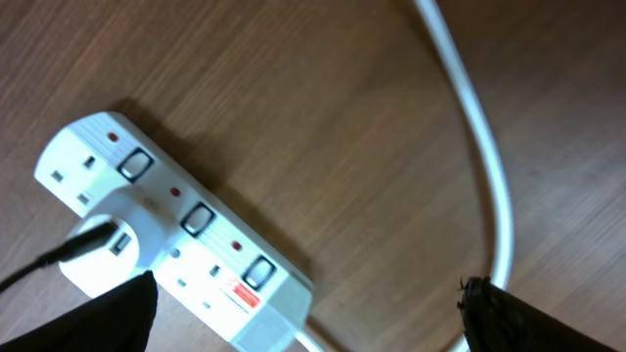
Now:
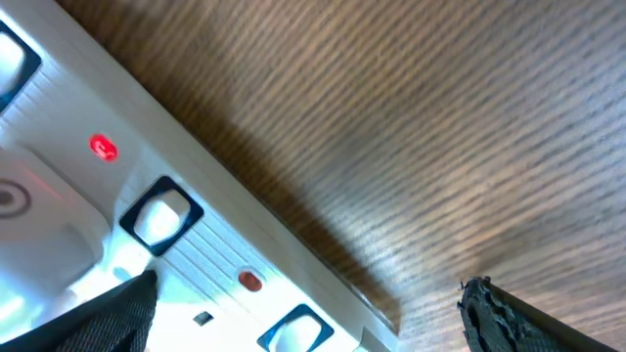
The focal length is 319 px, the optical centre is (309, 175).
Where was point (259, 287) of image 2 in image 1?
[241, 249]
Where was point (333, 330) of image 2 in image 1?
[276, 268]
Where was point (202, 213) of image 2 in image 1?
[216, 215]
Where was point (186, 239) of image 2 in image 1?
[208, 228]
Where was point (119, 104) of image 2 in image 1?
[181, 175]
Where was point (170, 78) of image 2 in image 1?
[197, 166]
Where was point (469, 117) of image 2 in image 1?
[315, 167]
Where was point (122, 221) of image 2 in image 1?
[180, 222]
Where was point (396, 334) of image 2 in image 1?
[312, 280]
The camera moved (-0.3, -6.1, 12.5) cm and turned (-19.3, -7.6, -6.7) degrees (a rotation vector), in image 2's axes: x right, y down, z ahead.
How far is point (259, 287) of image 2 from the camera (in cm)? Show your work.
Match in image 1: (241, 249)
Lens distortion: small
Corrected for the turn = (241, 249) rotated by (19.3, 7.6, 6.7) degrees = (284, 134)
Shift in y = 134 − 287 = -153 px
Pixels from centre = 134 − 175 = -41 px
Depth = (focal length × move down − pixels from centre × move ahead) ÷ shift = (319 × (-6.1) − (-41) × 12.5) ÷ (-153) = (-1945.9 − (-512.5)) ÷ (-153) = -1433.4 ÷ (-153) = 9.4 cm
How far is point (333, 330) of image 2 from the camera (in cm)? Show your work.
Match in image 1: (276, 268)
Lens distortion: small
Corrected for the turn = (276, 268) rotated by (19.3, 7.6, 6.7) degrees = (315, 156)
Shift in y = 156 − 330 = -174 px
Pixels from centre = 156 − 175 = -19 px
Depth = (focal length × move down − pixels from centre × move ahead) ÷ shift = (319 × (-6.1) − (-19) × 12.5) ÷ (-174) = (-1945.9 − (-237.5)) ÷ (-174) = -1708.4 ÷ (-174) = 9.8 cm
